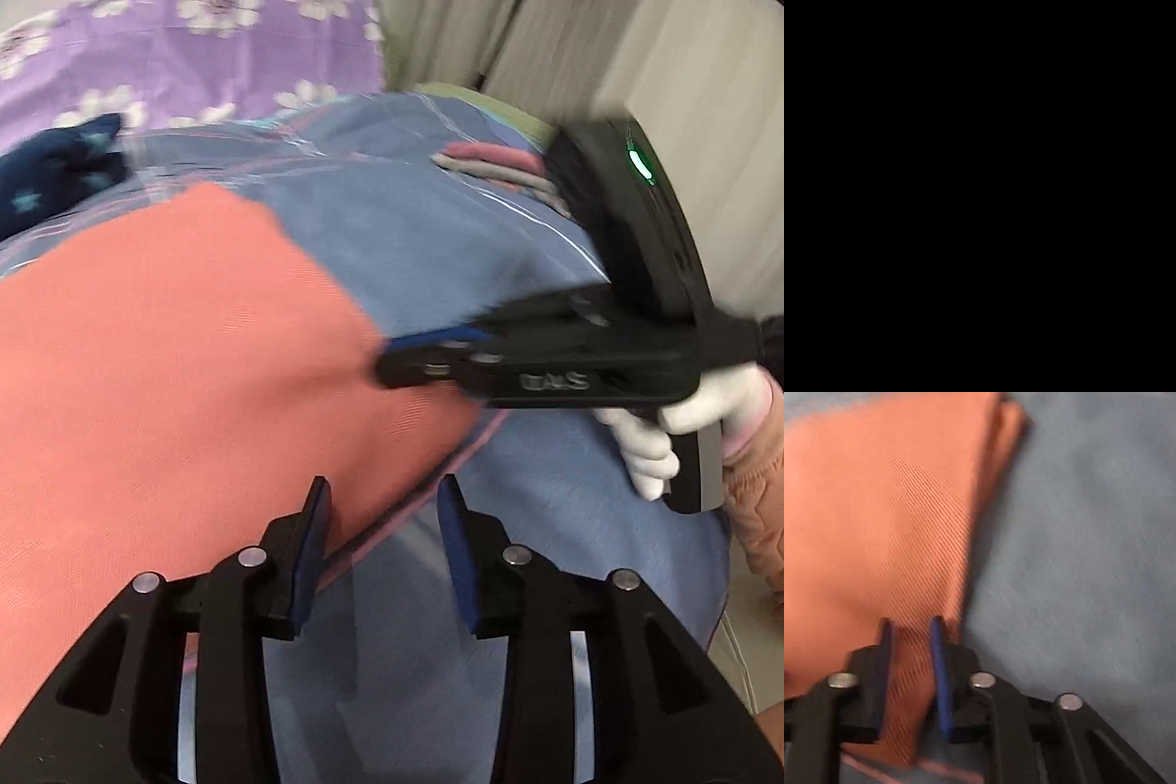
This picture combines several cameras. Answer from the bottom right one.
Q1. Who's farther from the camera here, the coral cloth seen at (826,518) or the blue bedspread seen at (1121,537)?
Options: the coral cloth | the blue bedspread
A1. the coral cloth

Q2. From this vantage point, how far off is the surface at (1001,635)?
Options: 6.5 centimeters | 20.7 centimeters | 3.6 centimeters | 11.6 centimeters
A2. 11.6 centimeters

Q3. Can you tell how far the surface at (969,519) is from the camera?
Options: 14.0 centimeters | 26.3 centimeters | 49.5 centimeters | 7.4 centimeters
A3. 14.0 centimeters

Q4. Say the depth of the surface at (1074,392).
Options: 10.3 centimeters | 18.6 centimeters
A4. 18.6 centimeters

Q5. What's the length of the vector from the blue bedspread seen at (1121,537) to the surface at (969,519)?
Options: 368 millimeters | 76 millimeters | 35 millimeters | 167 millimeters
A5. 76 millimeters

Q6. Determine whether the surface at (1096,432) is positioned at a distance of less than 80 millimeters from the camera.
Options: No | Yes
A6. No

